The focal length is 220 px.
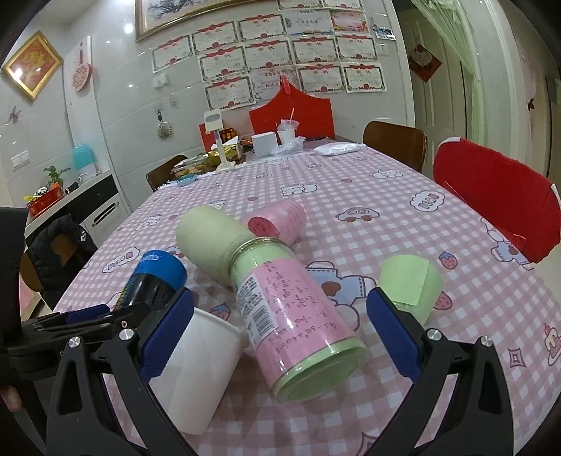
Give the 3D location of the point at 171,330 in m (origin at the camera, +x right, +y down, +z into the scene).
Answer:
(-0.049, 0.047, 0.082)

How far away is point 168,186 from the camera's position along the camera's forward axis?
2.502 feet

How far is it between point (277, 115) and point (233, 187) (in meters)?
0.597

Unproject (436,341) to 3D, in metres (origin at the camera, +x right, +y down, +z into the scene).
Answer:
(0.061, 0.043, 0.059)

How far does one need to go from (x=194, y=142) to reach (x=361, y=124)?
41.21 inches

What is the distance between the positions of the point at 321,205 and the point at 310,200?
0.032m

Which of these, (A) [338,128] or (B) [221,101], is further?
(A) [338,128]

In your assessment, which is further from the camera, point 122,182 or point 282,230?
point 122,182

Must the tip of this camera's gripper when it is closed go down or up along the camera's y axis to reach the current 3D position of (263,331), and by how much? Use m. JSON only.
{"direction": "down", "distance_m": 0.026}

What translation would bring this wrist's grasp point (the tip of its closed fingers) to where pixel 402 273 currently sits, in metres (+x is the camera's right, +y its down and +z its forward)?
(0.093, -0.002, 0.016)

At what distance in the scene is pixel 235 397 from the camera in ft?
0.437

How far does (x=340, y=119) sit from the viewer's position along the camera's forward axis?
116.4 cm

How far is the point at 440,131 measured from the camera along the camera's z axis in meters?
1.539

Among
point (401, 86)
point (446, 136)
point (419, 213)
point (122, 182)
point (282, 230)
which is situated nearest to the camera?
point (282, 230)

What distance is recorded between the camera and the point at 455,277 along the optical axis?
0.593ft

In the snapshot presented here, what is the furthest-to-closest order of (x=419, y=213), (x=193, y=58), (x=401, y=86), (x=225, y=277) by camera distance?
(x=401, y=86)
(x=193, y=58)
(x=419, y=213)
(x=225, y=277)

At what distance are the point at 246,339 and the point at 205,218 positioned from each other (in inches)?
5.93

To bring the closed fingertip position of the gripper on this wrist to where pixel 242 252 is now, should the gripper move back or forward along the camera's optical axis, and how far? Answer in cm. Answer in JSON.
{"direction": "forward", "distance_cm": 6.7}

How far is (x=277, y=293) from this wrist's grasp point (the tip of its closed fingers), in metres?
0.013

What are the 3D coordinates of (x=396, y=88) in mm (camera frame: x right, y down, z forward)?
(767, -919, 1039)

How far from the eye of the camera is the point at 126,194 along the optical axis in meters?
1.305

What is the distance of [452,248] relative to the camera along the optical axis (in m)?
0.219

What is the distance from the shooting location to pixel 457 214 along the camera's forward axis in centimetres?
27.4

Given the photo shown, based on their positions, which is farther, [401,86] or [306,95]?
[401,86]

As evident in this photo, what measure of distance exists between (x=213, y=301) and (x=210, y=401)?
135mm

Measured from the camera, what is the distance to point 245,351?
171 mm

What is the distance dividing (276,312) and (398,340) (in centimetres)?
7.6
